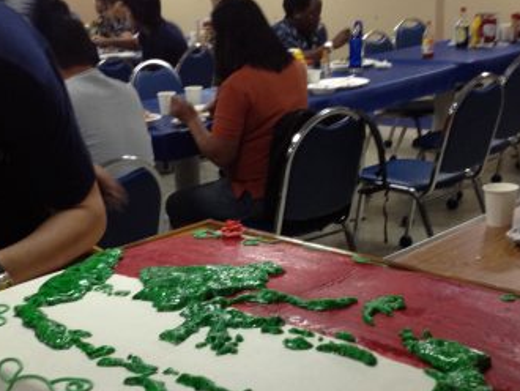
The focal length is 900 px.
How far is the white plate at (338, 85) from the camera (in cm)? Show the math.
Endpoints: (308, 89), (369, 79)
Actual span: about 28.7 cm
Apparent span = sqrt((369 - 308)^2 + (89 - 79)^2) = 62 px
Depth = focal length * actual span / apparent span = 900 * 28.7 / 62 = 416.6 cm
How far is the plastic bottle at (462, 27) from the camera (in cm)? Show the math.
Endpoints: (464, 7), (459, 48)
Actual span: about 25.1 cm
Apparent span = sqrt((464 - 459)^2 + (48 - 7)^2) = 41 px
Depth = focal length * actual span / apparent span = 900 * 25.1 / 41 = 551.0 cm
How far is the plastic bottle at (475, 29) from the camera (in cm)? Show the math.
Endpoints: (476, 13), (473, 46)
Actual span: about 20.1 cm
Apparent span = sqrt((476 - 473)^2 + (46 - 13)^2) = 33 px
Depth = focal length * actual span / apparent span = 900 * 20.1 / 33 = 548.2 cm
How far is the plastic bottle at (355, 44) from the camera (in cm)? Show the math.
Endpoints: (356, 20), (355, 69)
Actual span: about 25.7 cm
Apparent span = sqrt((356 - 355)^2 + (69 - 20)^2) = 49 px
Depth = focal length * actual span / apparent span = 900 * 25.7 / 49 = 472.0 cm
